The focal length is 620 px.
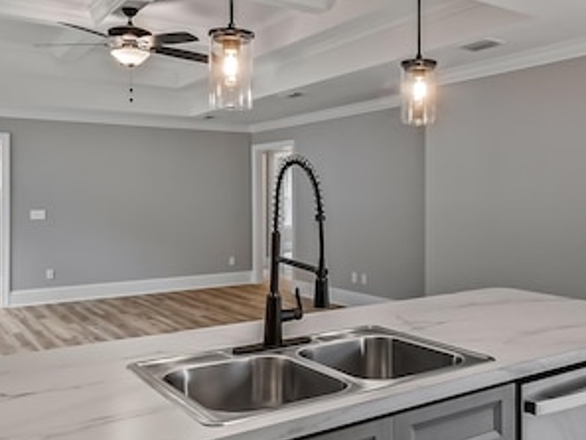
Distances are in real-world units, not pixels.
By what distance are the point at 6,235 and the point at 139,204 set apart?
1.62m

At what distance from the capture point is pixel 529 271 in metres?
4.84

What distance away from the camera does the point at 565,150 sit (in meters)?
4.50

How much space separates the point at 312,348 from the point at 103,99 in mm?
6024

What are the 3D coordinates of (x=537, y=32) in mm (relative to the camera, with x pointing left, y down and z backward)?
(-1655, -1276, -4083)

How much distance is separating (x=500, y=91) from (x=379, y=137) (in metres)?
1.91

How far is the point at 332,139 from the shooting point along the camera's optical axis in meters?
7.48

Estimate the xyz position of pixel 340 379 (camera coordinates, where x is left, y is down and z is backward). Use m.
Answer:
(-0.12, 0.40, -1.64)

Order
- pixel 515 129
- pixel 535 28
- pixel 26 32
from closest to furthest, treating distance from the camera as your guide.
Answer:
pixel 535 28 < pixel 515 129 < pixel 26 32

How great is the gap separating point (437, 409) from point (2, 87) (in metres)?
6.46

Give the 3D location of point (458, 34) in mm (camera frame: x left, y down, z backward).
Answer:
(-1189, -1339, -4332)

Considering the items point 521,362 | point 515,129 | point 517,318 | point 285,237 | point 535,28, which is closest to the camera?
point 521,362

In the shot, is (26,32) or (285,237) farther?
(285,237)

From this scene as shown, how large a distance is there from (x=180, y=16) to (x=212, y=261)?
15.0 feet

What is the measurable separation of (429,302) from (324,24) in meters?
2.75

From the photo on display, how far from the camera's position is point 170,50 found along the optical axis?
4.40 metres

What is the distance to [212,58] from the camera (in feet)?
6.76

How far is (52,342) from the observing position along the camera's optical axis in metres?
5.72

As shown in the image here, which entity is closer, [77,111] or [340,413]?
[340,413]

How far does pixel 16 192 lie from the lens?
736 cm

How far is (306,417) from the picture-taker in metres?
1.37

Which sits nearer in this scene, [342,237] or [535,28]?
[535,28]

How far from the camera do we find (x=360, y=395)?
1493mm
